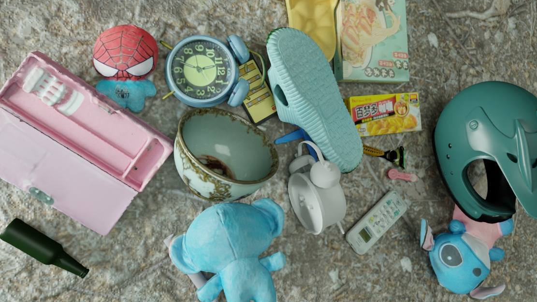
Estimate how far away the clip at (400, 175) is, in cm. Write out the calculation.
Opposite edges: (386, 173), (417, 177)
Real size across the line of sight ~ 6.0 cm
Size in the image = sqrt((417 - 386)**2 + (177 - 173)**2) = 31 px
Focal length ~ 440 px
Depth = focal length * real size / size in the image = 440 * 6.0 / 31 = 85.2 cm
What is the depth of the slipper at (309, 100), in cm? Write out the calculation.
Opposite edges: (282, 27), (343, 173)
Real size across the line of sight ~ 26.9 cm
Size in the image = sqrt((343 - 282)**2 + (173 - 27)**2) = 158 px
Depth = focal length * real size / size in the image = 440 * 26.9 / 158 = 74.9 cm
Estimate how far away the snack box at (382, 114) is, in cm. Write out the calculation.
Opposite edges: (347, 109), (419, 103)
Real size across the line of sight ~ 13.7 cm
Size in the image = sqrt((419 - 347)**2 + (109 - 103)**2) = 72 px
Depth = focal length * real size / size in the image = 440 * 13.7 / 72 = 83.7 cm
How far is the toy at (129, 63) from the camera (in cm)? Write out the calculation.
Opposite edges: (131, 24), (132, 111)
Real size across the line of sight ~ 12.9 cm
Size in the image = sqrt((132 - 131)**2 + (111 - 24)**2) = 87 px
Depth = focal length * real size / size in the image = 440 * 12.9 / 87 = 65.2 cm
